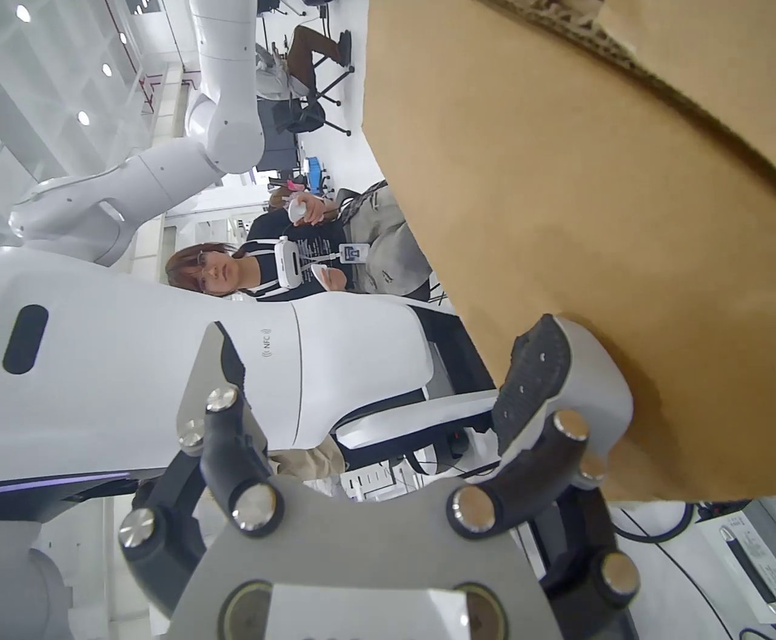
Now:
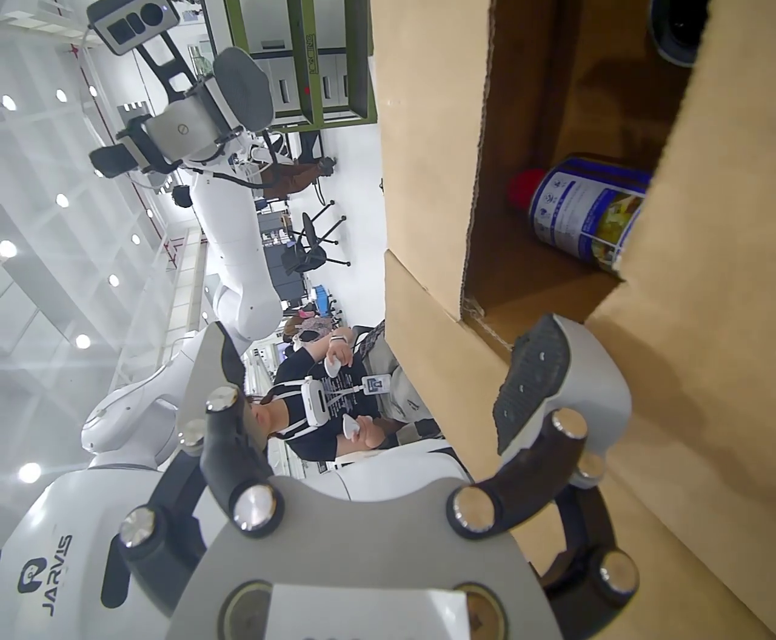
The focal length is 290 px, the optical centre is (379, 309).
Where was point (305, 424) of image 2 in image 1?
[277, 285]
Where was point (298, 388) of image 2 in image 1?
[272, 247]
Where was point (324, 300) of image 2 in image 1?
[316, 175]
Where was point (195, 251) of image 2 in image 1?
[175, 93]
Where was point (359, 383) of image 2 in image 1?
[336, 250]
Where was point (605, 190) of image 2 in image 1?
out of view
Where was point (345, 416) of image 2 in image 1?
[319, 280]
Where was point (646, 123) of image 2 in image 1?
out of view
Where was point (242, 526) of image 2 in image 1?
on the gripper
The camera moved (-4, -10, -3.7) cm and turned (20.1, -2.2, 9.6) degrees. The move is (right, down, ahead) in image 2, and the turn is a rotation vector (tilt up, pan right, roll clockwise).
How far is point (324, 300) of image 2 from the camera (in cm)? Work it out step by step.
Match in image 1: (316, 175)
Lens distortion: small
Corrected for the turn = (316, 175) rotated by (-20.1, 2.2, -9.6) degrees = (321, 295)
Disparity in y = 295 - 300 = -5 px, too small to triangulate
Depth by eye ~ 452.9 cm
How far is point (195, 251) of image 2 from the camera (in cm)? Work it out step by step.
Match in image 1: (175, 93)
Lens distortion: too large to triangulate
Depth by eye ~ 574.3 cm
